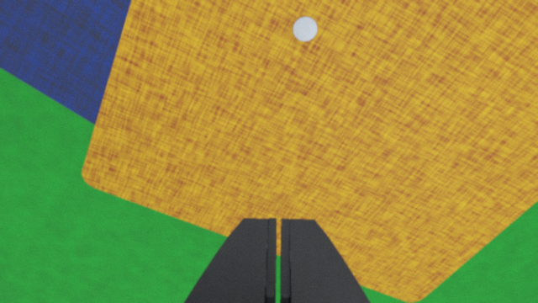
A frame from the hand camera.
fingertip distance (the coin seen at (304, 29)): 25 centimetres.
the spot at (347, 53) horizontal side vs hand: Right.
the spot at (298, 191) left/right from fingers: Right: 2 centimetres.
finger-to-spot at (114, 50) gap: 29 centimetres.
